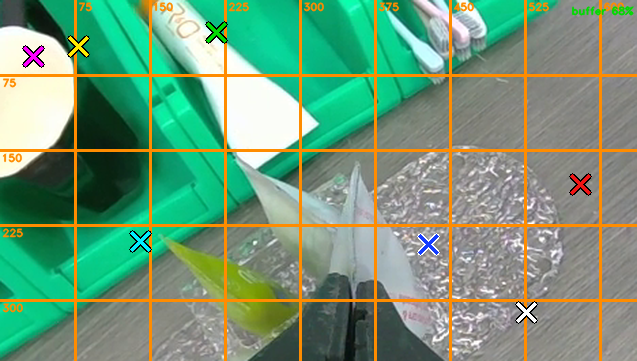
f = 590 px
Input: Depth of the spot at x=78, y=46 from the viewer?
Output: 16.1 in, roughly.
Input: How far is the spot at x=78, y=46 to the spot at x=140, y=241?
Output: About 5.8 in.
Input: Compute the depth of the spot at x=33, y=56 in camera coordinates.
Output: Close to 12.3 in.
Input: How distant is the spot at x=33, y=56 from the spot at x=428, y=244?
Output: About 9.5 in, straight-line.
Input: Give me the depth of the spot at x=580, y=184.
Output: 14.2 in from the camera.
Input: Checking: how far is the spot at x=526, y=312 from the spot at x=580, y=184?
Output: Roughly 3.5 in.
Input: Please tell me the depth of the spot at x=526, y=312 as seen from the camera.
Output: Looks like 13.4 in.
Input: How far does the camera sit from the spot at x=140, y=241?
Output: 13.9 in, roughly.
